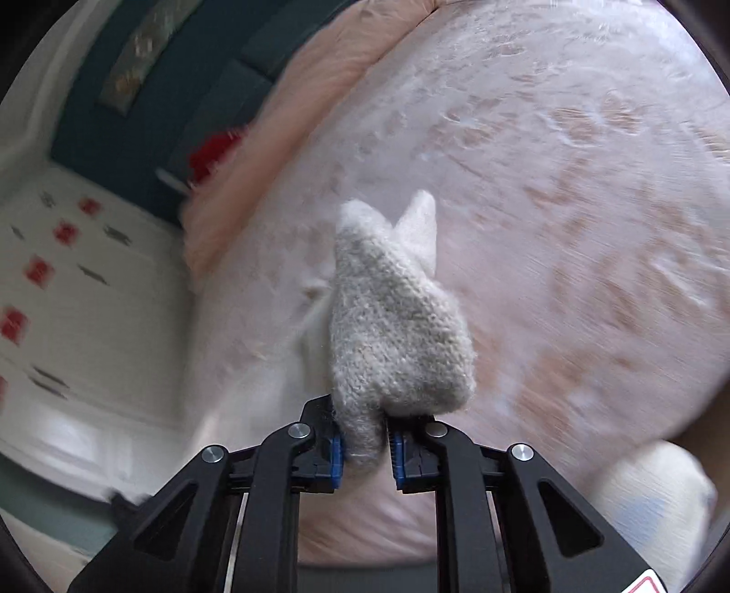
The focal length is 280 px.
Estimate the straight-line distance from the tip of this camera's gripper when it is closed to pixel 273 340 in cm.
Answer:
31.8

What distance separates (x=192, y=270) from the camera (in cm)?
108.1

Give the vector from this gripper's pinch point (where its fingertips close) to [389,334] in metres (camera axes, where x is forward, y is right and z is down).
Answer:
(-0.044, 0.006, -0.027)

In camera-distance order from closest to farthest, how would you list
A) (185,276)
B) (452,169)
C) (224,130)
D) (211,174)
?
(452,169)
(211,174)
(224,130)
(185,276)

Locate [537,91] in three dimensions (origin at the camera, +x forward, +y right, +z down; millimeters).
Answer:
(215, 204, -255)

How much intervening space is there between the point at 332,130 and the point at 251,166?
38.0 cm

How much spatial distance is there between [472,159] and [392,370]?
0.889ft

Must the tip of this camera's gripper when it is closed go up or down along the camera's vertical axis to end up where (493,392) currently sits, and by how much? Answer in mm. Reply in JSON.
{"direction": "down", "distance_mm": 23}

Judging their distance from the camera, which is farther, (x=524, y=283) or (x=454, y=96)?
(x=454, y=96)

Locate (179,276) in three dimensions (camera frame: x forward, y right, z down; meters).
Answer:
(1.672, -1.318, -0.203)

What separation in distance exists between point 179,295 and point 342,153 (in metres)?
1.631

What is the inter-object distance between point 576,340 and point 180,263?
7.272 feet

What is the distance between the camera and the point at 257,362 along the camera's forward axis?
1.400 feet

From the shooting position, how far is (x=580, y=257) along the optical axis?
0.152 meters

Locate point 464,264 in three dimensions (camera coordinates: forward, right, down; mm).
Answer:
(226, 83, -34)

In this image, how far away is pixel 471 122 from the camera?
28.0 centimetres

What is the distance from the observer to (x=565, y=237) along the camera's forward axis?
0.538 feet

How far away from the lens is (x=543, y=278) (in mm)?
171

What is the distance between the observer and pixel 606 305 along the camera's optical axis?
0.428ft

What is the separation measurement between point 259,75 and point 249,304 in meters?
1.564

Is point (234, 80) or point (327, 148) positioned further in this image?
point (234, 80)

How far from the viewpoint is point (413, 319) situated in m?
0.083

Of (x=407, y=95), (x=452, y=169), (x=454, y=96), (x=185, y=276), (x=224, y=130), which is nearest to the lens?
(x=452, y=169)

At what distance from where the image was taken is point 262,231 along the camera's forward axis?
27.21 inches

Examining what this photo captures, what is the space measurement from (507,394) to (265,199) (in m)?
0.879

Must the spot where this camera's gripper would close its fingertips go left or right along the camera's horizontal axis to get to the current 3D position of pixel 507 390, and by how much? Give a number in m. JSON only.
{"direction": "right", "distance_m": 0.092}
